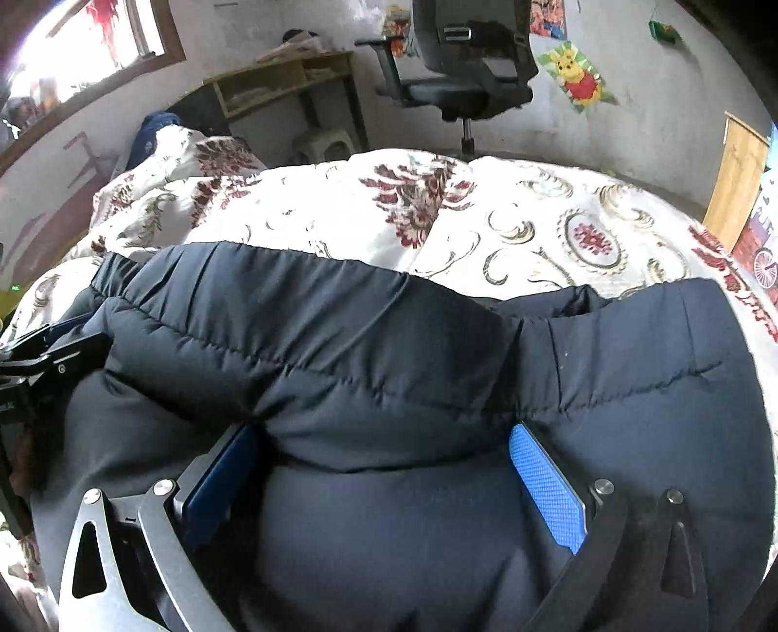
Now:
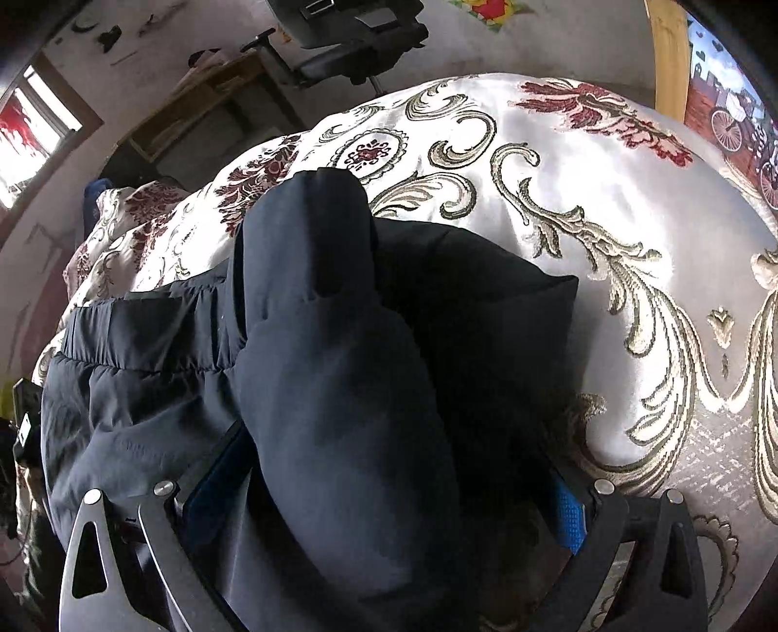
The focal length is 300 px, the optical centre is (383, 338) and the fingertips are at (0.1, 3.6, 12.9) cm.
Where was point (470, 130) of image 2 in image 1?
[670, 260]
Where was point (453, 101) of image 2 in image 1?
[644, 218]
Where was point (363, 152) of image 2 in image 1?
[588, 234]
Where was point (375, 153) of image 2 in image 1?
[599, 241]
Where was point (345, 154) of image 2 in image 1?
[572, 227]
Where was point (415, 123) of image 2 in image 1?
[615, 223]
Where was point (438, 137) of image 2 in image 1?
[649, 254]
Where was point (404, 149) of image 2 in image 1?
[624, 252]
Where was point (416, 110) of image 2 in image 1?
[611, 208]
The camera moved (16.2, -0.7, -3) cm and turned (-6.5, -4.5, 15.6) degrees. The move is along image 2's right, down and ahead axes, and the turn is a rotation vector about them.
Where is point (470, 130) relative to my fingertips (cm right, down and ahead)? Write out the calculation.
In image 1: (670, 260)
Lens distortion: too large to triangulate
Depth by eye ≈ 15.2 cm
Right of the camera ≈ 5.6 cm
Down from the camera ≈ -13.3 cm
Offset = (right, down, depth) - fingertips = (5.6, -13.3, 15.2) - (0.1, 3.6, 12.9) = (5.5, -16.9, 2.3) cm
Between the fingers? no
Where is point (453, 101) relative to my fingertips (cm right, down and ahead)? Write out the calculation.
In image 1: (644, 218)
Lens distortion: too large to triangulate
Depth by eye ≈ 18.0 cm
Right of the camera ≈ 5.6 cm
Down from the camera ≈ -19.0 cm
Offset = (right, down, depth) - fingertips = (5.6, -19.0, 18.0) - (0.1, 3.6, 12.9) = (5.5, -22.6, 5.1) cm
Between the fingers? no
